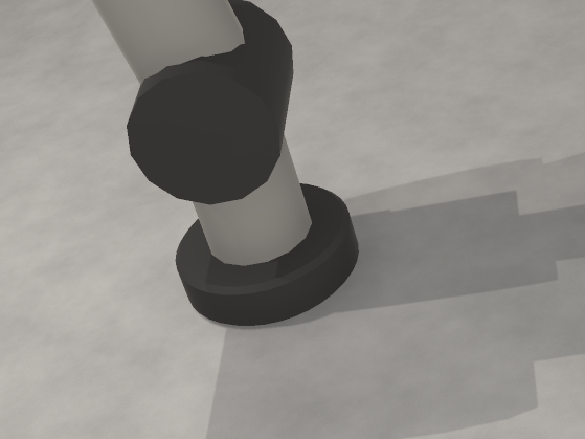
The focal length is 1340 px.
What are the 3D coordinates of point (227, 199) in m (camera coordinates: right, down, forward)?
(-0.042, -0.013, 0.869)

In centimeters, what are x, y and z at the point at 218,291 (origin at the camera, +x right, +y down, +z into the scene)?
(-5.0, 4.9, 90.8)

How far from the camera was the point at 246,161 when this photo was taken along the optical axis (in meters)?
0.851

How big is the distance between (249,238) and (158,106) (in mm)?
123

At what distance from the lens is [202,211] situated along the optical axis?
0.908 metres

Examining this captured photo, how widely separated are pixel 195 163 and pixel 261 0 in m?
0.533

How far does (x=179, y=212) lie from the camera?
3.497ft

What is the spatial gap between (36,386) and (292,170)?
0.231 metres

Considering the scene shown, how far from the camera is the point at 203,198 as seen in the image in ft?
2.854

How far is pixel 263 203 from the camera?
89.4cm

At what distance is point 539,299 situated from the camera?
86.2cm

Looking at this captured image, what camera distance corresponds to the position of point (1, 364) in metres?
0.963

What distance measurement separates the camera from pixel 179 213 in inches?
41.91

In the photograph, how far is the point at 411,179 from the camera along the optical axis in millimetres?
1016

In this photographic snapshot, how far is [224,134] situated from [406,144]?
0.256 m

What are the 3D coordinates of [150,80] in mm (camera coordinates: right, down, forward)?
(-89, -87, 839)
